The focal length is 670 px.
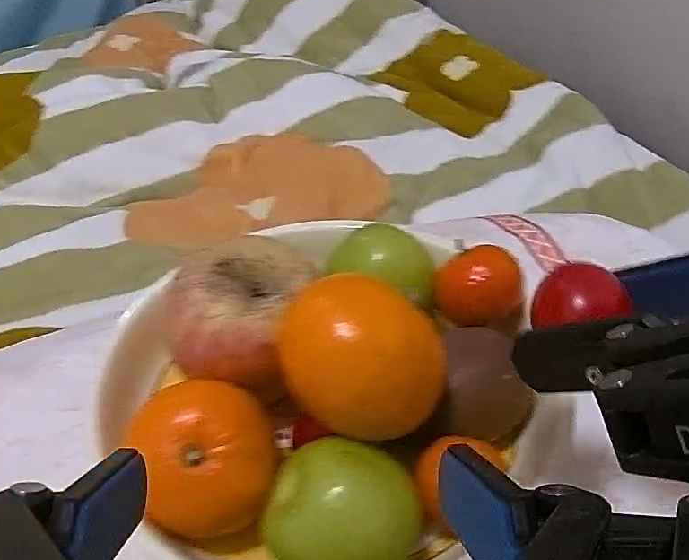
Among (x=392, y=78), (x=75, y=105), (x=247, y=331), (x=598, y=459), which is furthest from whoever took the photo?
(x=392, y=78)

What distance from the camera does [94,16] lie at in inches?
52.20

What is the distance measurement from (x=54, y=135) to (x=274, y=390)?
2.140 feet

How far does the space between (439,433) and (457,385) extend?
0.064ft

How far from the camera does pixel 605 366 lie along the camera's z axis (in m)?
0.14

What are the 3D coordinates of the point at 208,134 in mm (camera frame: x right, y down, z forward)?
(-162, -177, 785)

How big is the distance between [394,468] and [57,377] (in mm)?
187

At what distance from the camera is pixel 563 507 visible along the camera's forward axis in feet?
0.32

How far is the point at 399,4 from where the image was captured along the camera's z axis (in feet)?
3.30

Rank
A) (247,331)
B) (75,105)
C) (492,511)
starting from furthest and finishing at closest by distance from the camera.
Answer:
(75,105) → (247,331) → (492,511)

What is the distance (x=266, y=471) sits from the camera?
0.745 ft

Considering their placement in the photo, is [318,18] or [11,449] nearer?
[11,449]

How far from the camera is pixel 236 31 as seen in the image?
41.68 inches

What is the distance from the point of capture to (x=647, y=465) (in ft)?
0.37

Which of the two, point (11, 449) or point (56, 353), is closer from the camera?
point (11, 449)

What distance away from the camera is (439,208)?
0.69 m

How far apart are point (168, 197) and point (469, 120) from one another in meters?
0.38

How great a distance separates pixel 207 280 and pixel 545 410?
0.14 m

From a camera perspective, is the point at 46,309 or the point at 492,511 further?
the point at 46,309

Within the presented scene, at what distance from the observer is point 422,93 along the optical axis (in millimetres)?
869

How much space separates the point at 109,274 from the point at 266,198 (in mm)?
187

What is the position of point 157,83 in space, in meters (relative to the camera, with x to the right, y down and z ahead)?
(-0.252, -0.272, 0.866)

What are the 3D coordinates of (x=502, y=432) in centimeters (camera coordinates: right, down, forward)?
(6.4, 6.0, 25.9)
